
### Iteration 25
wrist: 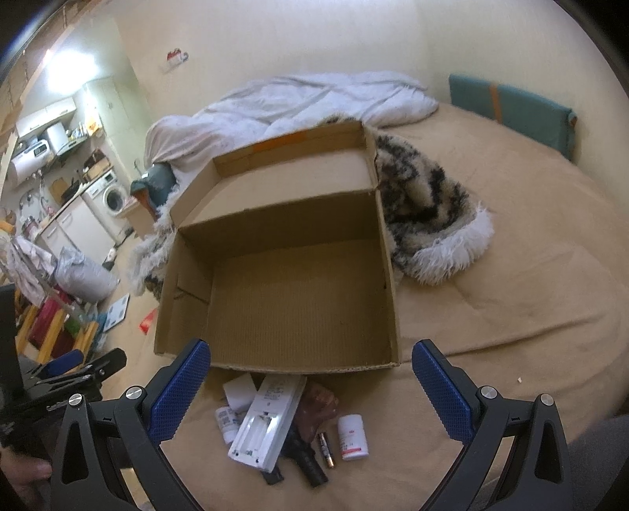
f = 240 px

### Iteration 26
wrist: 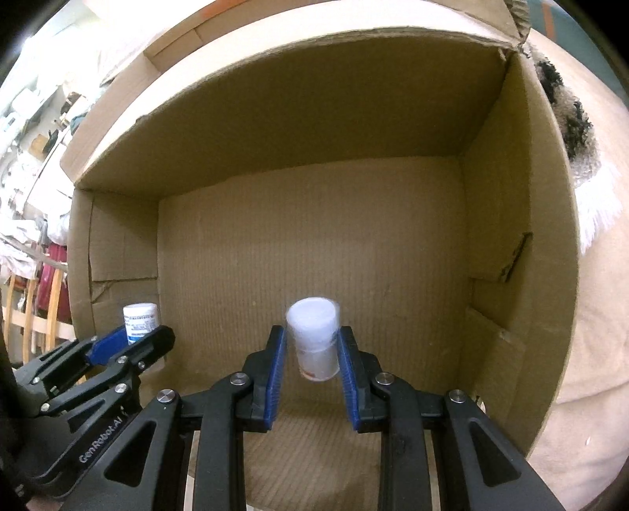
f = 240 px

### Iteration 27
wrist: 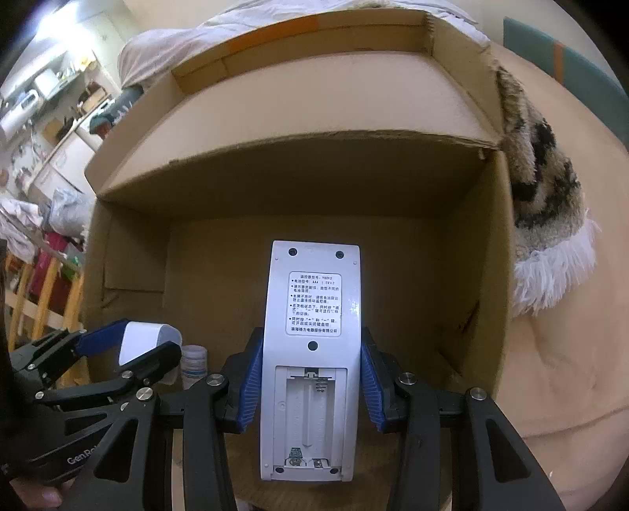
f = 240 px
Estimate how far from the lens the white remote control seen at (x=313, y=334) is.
10.4 centimeters
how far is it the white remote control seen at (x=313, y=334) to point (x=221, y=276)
13.9 centimeters
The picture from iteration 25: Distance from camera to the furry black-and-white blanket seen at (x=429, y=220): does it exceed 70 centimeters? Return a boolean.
false
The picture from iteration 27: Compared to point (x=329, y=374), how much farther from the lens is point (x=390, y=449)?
4.7 centimeters
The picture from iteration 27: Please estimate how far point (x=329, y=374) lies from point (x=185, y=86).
33.5 centimeters
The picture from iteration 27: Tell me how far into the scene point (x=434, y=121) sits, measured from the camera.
7.6 centimeters
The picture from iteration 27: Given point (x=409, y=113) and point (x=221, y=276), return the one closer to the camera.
point (x=409, y=113)
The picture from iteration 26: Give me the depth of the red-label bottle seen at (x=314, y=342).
11.6 centimeters
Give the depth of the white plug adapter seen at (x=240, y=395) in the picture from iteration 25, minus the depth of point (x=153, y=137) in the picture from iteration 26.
16.4 centimeters
